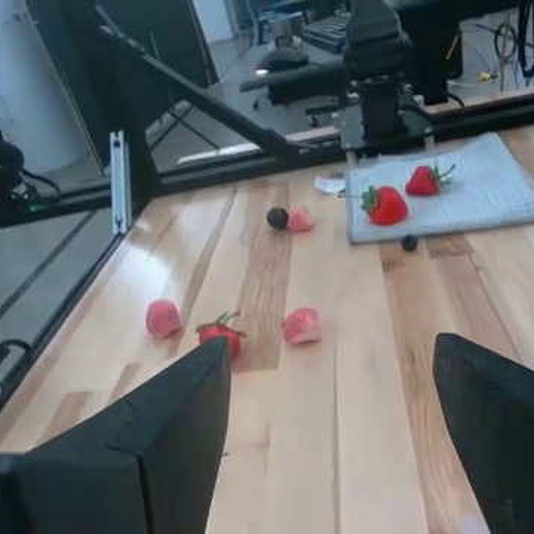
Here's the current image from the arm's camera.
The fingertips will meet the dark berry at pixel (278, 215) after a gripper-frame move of 21 millimeters left, 78 millimeters down and 429 millimeters forward.
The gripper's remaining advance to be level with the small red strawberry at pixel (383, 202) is 368 millimeters.
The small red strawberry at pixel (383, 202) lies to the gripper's right.
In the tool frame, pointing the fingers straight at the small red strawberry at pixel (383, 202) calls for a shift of 82 millimeters right and 49 millimeters down.
